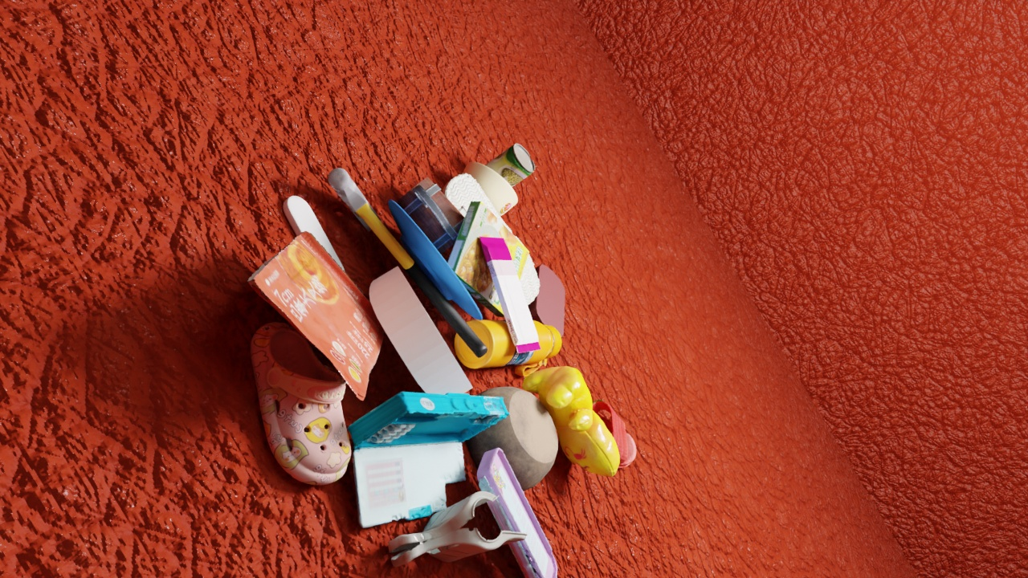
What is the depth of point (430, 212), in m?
1.161
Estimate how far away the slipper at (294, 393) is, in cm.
81.9
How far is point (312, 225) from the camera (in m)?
0.996
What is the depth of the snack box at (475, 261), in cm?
122.5
